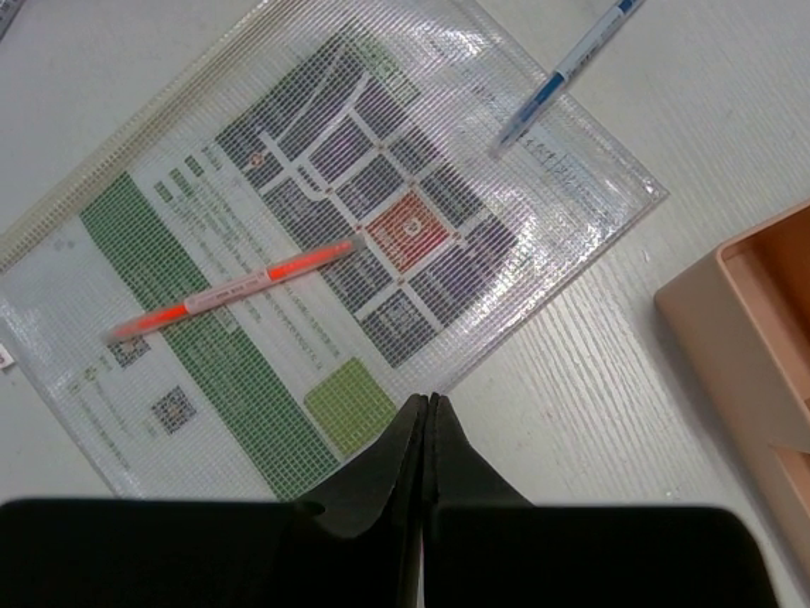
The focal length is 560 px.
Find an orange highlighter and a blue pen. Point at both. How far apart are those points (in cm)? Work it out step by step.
Orange highlighter: pixel (231, 290), depth ~ 29.2 cm
Blue pen: pixel (513, 127), depth ~ 29.3 cm
Offset in the image plane ~ 17.3 cm
Depth offset = 29.3 - 29.2 = 0.1 cm
Distance = sqrt(offset in the image plane**2 + depth offset**2) = sqrt(17.3**2 + 0.1**2) = 17.3 cm
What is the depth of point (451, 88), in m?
0.299
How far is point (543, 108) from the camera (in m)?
0.292
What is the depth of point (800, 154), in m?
0.280
